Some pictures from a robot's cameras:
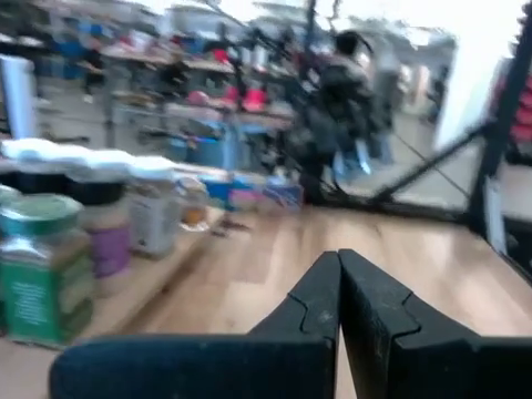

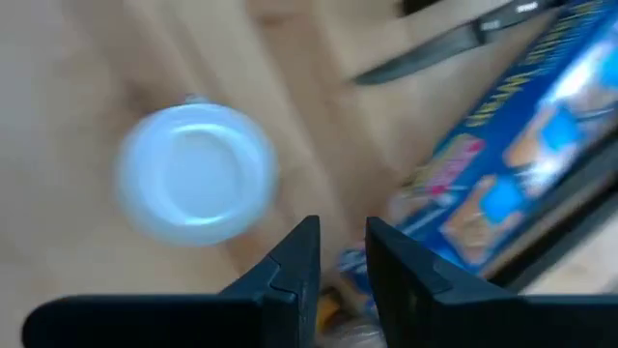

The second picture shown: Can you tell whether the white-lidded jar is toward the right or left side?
Left.

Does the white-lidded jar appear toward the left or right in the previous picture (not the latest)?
Left.

